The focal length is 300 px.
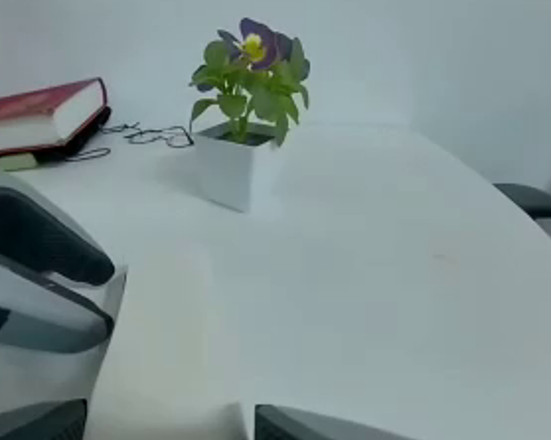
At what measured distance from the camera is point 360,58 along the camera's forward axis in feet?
1.655

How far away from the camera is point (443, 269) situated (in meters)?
0.241

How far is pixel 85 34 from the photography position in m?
0.394

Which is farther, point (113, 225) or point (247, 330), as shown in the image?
point (113, 225)

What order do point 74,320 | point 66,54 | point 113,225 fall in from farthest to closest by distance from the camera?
point 66,54 → point 113,225 → point 74,320

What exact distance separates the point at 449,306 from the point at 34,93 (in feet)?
1.968

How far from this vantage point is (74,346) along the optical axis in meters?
0.110

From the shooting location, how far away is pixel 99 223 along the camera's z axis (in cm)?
24.7

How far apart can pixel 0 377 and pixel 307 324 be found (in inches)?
7.41

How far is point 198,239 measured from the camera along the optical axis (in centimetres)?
23.9

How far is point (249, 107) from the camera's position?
228 mm

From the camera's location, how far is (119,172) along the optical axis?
34.4cm

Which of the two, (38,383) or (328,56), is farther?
(328,56)

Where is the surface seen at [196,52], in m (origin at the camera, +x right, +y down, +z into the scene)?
(-0.112, -0.276, 0.454)

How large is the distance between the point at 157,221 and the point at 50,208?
112 millimetres

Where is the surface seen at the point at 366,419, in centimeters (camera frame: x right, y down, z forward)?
(5.1, 9.5, 13.4)

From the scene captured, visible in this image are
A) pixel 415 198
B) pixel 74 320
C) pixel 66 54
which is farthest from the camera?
pixel 66 54

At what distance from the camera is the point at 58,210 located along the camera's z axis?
155mm

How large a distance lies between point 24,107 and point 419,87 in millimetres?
646

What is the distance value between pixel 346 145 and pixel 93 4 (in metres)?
0.448

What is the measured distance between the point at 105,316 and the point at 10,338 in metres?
0.046

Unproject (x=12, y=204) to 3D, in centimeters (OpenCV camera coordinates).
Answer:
(-14.4, -1.4, 12.5)

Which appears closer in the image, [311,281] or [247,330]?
[247,330]
